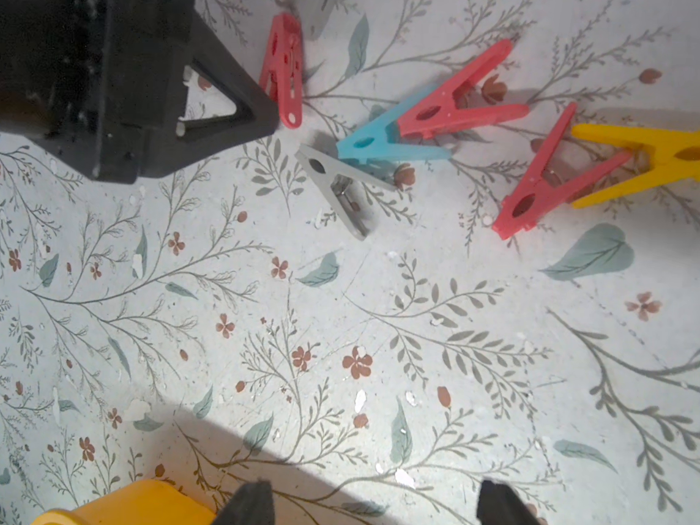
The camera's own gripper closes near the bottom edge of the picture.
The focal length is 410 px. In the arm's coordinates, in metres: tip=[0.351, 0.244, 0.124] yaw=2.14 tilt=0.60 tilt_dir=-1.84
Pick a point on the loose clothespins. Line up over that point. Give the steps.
Loose clothespins: at (379, 143)
Going straight down, the gripper lands at: (473, 384)
Offset right in the picture ≈ -0.042 m
Offset up in the picture ≈ 0.107 m
Picture right, in the arm's axes = (cos(yaw), sin(yaw)) = (cos(2.14), sin(2.14)) = (-0.539, 0.842)
Picture up, in the arm's axes = (-sin(yaw), cos(yaw)) = (-0.842, -0.539)
Move = offset right × picture right + offset up × picture up = -0.042 × (-0.539, 0.842) + 0.107 × (-0.842, -0.539) = (-0.067, -0.093) m
Target = tip + move = (0.351, 0.244) + (-0.067, -0.093) = (0.284, 0.151) m
Length of the move = √((-0.067)² + (-0.093)²) = 0.115 m
Already lined up (within 0.02 m)? 0.115 ≥ 0.02, so no
